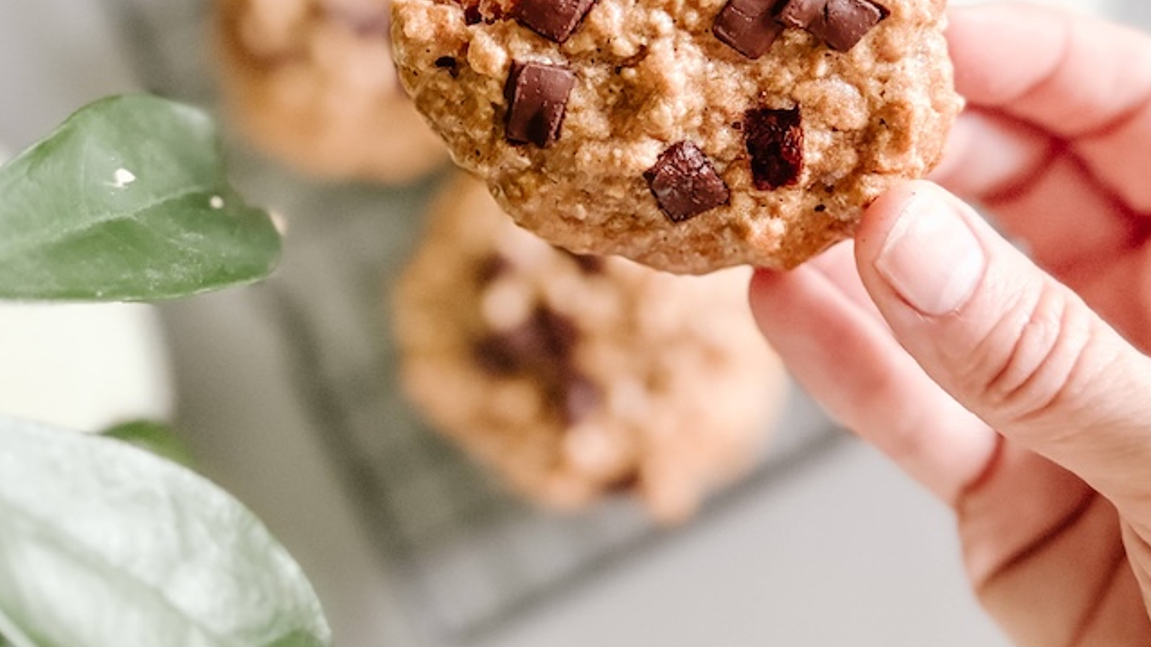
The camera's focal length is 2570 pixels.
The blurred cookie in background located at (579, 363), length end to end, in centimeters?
7 centimeters

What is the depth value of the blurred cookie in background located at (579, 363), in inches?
18 inches

